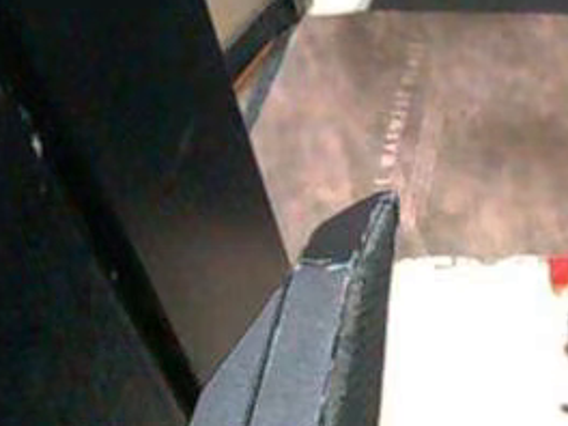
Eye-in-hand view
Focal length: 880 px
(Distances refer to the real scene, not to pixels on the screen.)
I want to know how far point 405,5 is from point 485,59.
~15.3 centimeters

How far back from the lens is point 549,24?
~102.0 centimeters

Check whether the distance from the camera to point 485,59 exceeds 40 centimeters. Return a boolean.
true

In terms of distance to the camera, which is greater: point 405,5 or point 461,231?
point 405,5

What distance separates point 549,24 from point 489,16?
~7.7 centimeters

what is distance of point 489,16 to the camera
~105.4 centimeters

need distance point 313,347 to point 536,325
~51.6 centimeters

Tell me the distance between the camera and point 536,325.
~56.6 centimeters

